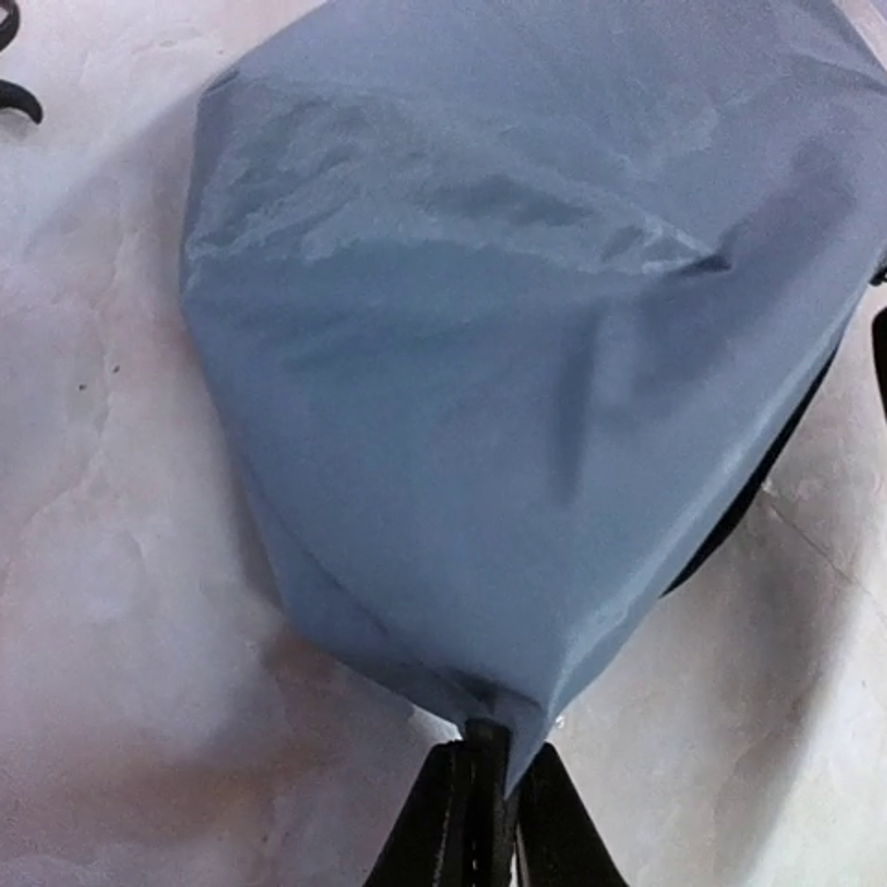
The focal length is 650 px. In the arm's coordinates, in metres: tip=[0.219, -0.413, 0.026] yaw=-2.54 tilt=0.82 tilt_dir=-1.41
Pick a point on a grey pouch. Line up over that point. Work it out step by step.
Grey pouch: pixel (529, 259)
Where the gripper would land: (448, 747)
Gap right in the image: about 0.007 m
Gap up in the image: about 0.086 m
Image right, in the arm's axes = (cos(yaw), sin(yaw)) = (cos(-2.54), sin(-2.54)) = (-0.824, -0.566)
Image up, in the arm's axes = (-sin(yaw), cos(yaw)) = (0.566, -0.824)
Move = gap right * image right + gap up * image up = 0.007 * (-0.824, -0.566) + 0.086 * (0.566, -0.824) = (0.043, -0.075) m
Goal = tip + move = (0.219, -0.413) + (0.043, -0.075) = (0.262, -0.488) m
Distance to move = sqrt(0.043^2 + (-0.075)^2) = 0.086 m
Lined up to begin with (within 0.02 m)? 0.086 >= 0.02, so no
